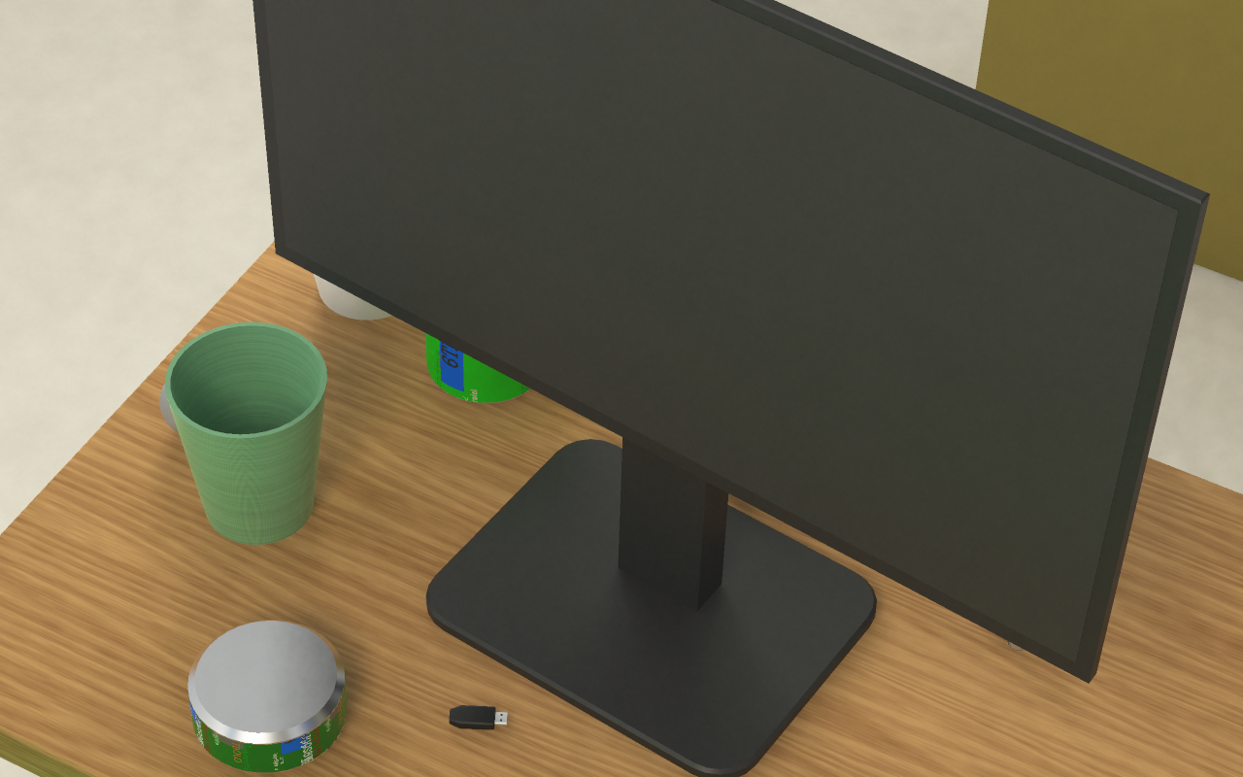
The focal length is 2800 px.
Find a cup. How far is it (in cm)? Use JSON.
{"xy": [251, 399], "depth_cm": 163.5}
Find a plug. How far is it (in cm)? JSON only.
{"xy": [477, 717], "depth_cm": 153.6}
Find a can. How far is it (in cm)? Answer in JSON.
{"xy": [267, 696], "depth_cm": 150.7}
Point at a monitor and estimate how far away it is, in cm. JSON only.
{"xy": [740, 332], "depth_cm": 139.7}
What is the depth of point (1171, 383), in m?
2.952
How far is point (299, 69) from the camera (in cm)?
148.3
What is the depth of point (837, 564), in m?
1.614
